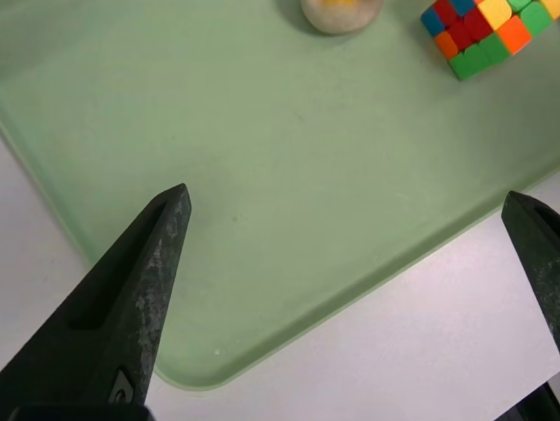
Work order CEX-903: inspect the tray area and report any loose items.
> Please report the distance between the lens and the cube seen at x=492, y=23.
Maybe 24.0 cm.
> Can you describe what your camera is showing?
I see a pale green tray on a white surface, with a colorful puzzle cube and a partly visible round, pale object near the top edge, and my dark gripper fingers on either side.
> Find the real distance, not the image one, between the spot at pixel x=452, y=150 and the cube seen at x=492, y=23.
Close to 8.7 cm.
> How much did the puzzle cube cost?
Can't tell from the photo.
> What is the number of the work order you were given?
The work order number is CEX-903.
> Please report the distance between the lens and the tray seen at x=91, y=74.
It's about 26.9 cm away.
